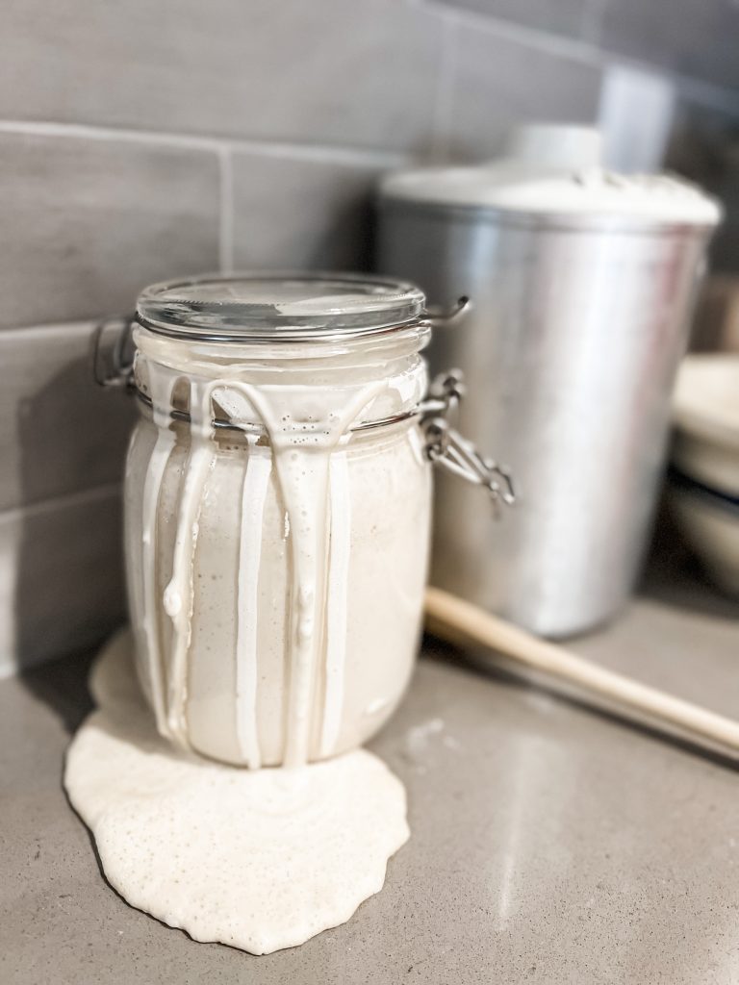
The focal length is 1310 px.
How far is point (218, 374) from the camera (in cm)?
43.6
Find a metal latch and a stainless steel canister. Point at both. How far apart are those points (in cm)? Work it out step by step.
Metal latch: pixel (457, 444), depth ≈ 49.8 cm
Stainless steel canister: pixel (551, 369), depth ≈ 53.4 cm
Difference in the image plane ≈ 5.2 cm
Depth difference = 53.4 - 49.8 = 3.6 cm
Total distance = √(difference in the image plane² + depth difference²) = √(5.2² + 3.6²) = 6.3 cm
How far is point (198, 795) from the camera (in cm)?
47.0
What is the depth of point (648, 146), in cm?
78.1
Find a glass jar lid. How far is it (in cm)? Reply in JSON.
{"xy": [278, 306], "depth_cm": 43.8}
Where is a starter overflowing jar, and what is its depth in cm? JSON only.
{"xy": [279, 511], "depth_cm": 44.2}
